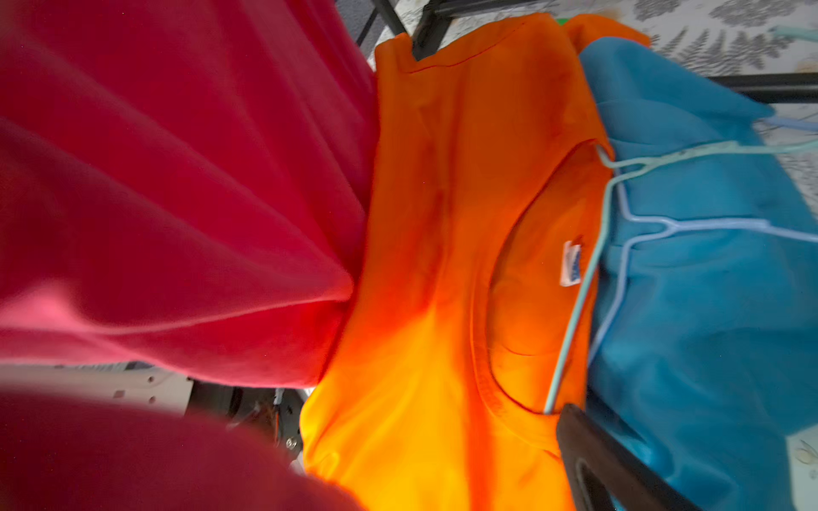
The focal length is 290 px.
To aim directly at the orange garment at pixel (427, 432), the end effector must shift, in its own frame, down.
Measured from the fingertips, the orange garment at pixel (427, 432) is 11 centimetres away.
